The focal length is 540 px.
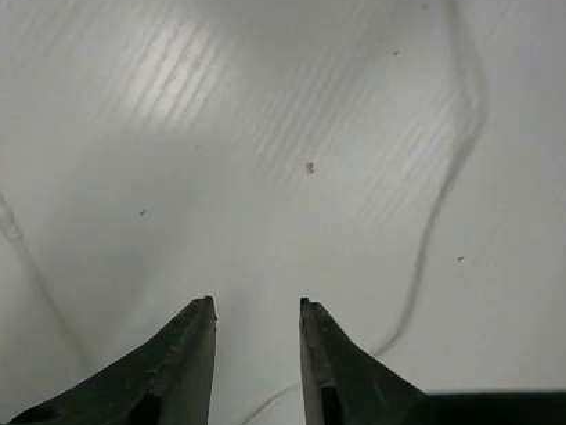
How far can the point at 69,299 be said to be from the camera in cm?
20.9

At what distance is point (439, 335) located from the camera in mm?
249

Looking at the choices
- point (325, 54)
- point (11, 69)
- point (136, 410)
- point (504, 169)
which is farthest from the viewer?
point (504, 169)

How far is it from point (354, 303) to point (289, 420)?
0.060 m

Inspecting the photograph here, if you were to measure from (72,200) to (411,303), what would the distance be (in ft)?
0.493

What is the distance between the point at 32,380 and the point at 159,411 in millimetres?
159

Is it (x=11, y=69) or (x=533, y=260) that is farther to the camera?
(x=533, y=260)

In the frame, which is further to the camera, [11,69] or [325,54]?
[325,54]

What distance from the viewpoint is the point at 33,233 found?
203 millimetres

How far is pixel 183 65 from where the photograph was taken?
0.209 m

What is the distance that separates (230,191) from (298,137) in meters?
0.035

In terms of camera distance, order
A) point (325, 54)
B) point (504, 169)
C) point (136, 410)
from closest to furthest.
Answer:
point (136, 410) < point (325, 54) < point (504, 169)

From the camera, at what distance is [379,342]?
24.2cm

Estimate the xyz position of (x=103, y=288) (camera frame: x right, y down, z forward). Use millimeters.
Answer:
(-71, 30, 211)

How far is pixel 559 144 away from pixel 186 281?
0.180m

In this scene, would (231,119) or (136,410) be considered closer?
(136,410)

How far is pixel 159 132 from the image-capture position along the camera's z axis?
210 millimetres

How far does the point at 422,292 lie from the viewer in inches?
9.61

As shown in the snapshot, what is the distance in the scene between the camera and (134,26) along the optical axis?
0.666 ft

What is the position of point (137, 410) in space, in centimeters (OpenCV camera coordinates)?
(-2.0, 2.8, 7.4)

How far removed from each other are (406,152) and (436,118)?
0.066 ft

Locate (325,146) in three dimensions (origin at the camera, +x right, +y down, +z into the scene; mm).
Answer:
(18, -27, 225)

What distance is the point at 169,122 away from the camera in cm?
21.0
